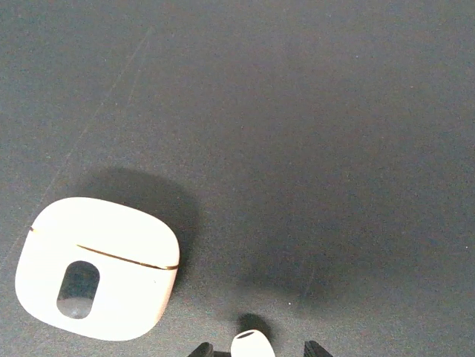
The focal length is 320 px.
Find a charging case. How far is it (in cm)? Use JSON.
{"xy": [99, 264], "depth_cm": 10.7}
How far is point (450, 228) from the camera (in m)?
0.129
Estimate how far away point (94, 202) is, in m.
0.116
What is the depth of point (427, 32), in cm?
13.9
